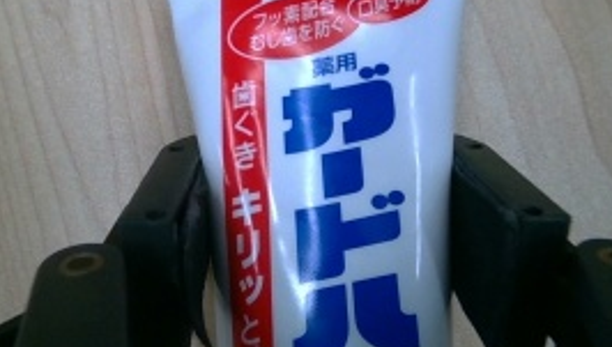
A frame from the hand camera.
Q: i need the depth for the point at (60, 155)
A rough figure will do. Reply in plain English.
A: Somewhere near 110 mm.
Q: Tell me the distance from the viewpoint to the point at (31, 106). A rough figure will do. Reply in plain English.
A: It's 109 mm away.
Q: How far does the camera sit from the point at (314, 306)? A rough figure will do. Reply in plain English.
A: About 78 mm.
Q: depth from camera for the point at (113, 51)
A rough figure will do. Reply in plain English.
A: 110 mm, roughly.
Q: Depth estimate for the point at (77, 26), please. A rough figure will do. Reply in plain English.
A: I'd estimate 109 mm.
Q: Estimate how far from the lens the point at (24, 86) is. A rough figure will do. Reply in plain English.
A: Close to 109 mm.
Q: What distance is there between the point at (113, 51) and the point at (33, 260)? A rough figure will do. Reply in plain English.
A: Roughly 50 mm.
